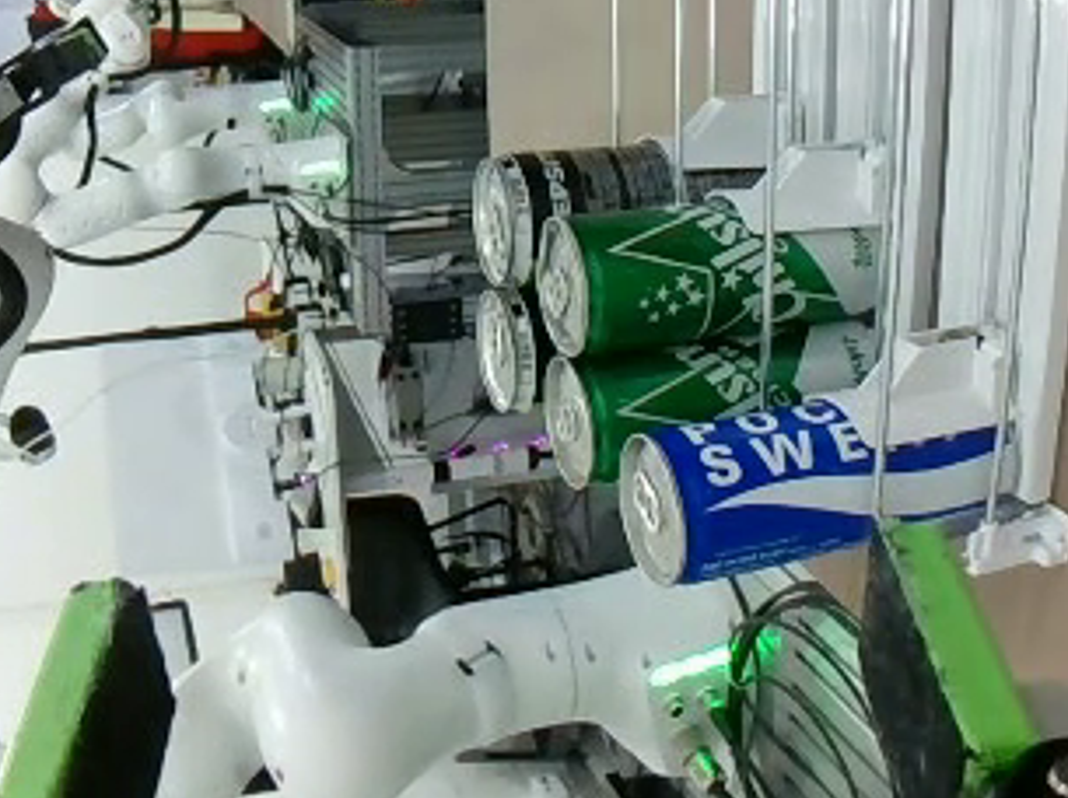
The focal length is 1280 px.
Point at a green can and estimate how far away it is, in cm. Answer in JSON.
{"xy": [677, 271], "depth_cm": 46.4}
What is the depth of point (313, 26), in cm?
281.4
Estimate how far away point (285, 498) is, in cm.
269.4
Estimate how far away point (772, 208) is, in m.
0.465
